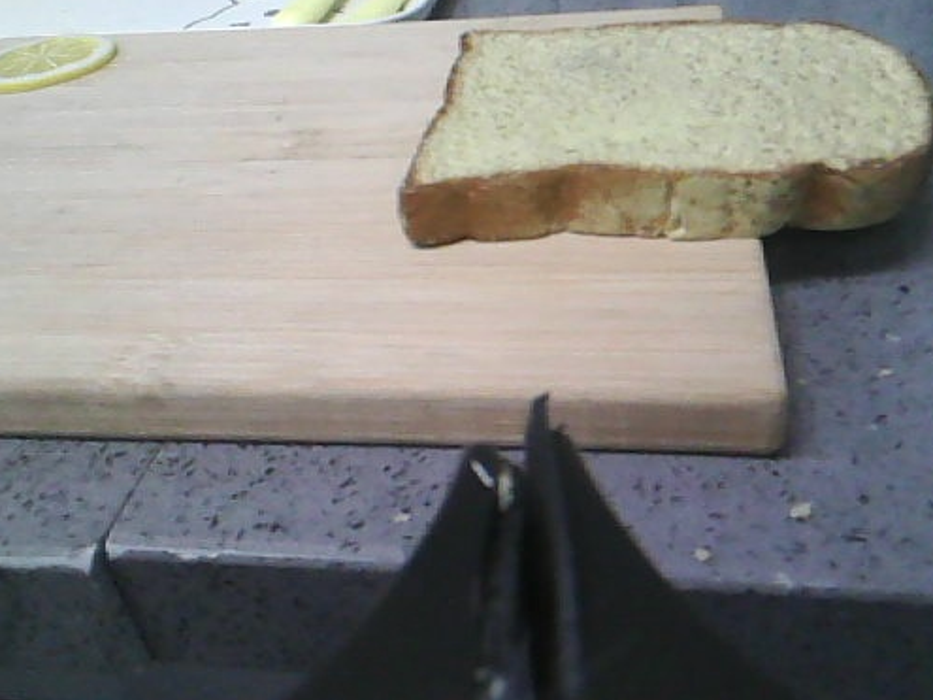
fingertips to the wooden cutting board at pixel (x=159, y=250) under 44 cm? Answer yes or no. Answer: yes
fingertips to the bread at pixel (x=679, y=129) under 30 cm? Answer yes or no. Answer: yes
